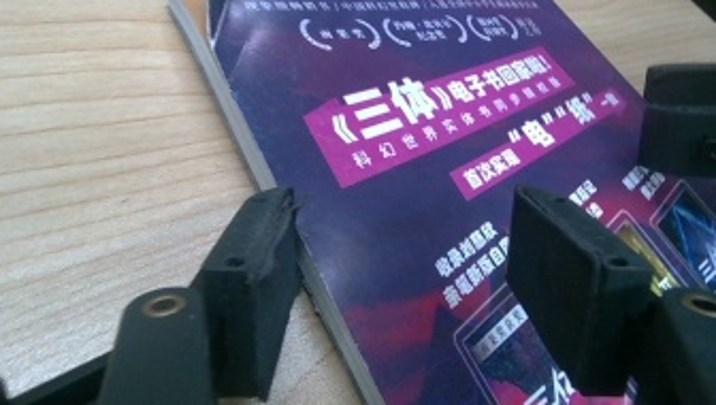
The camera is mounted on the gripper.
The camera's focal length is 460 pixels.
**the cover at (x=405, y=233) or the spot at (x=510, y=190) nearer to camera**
the cover at (x=405, y=233)

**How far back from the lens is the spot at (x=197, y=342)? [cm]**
5.7 cm

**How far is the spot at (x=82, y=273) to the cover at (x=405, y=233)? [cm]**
7.4 cm

